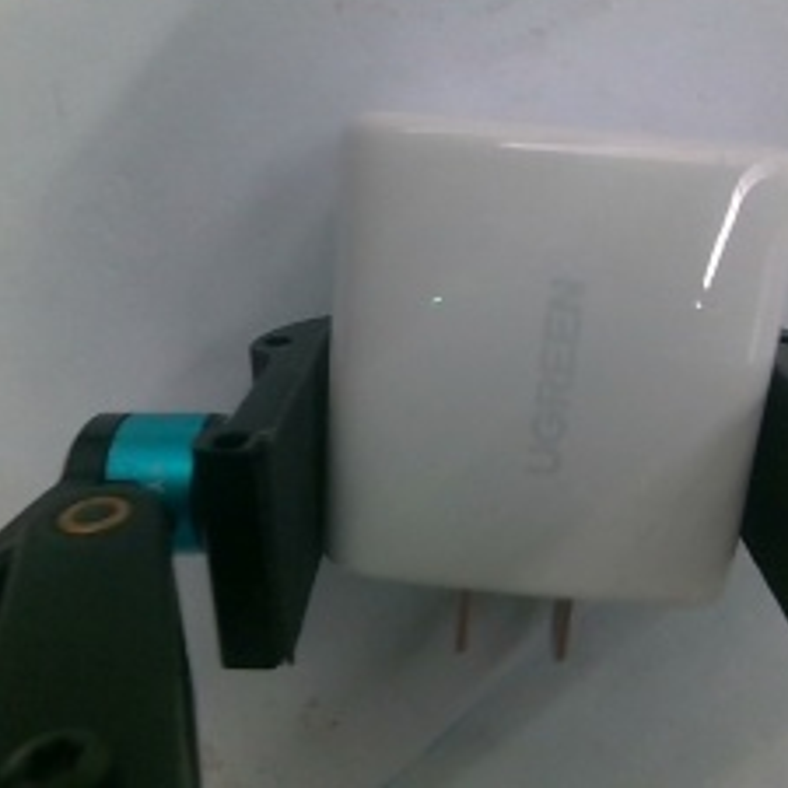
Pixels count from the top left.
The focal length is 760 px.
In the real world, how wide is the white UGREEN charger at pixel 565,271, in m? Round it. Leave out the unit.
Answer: 0.04
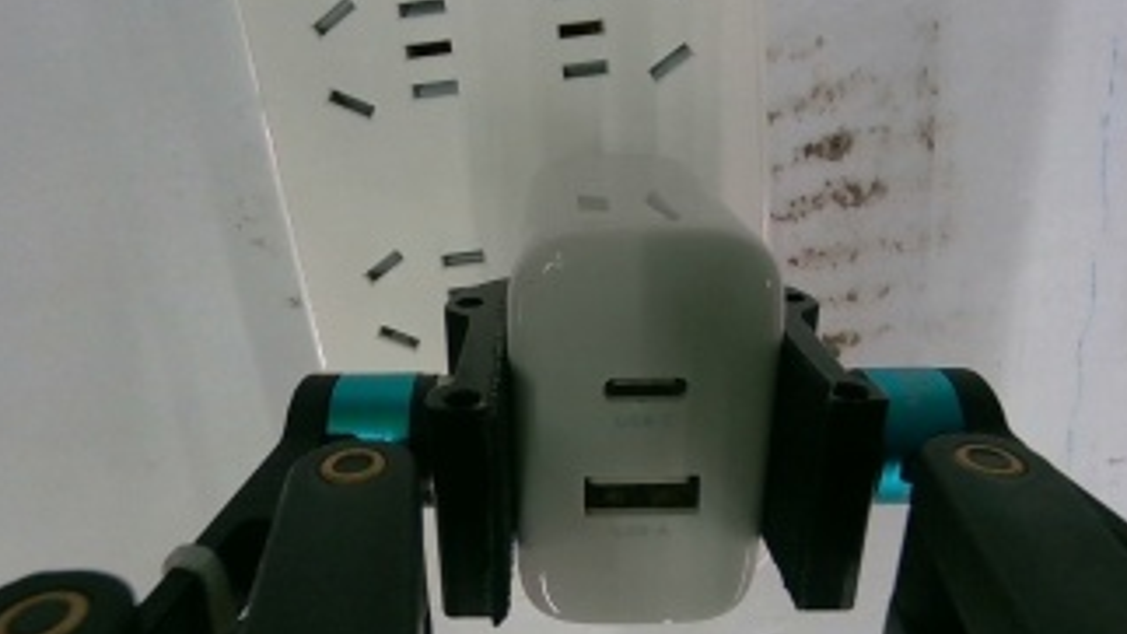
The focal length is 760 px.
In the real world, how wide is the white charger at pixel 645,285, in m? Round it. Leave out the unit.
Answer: 0.03
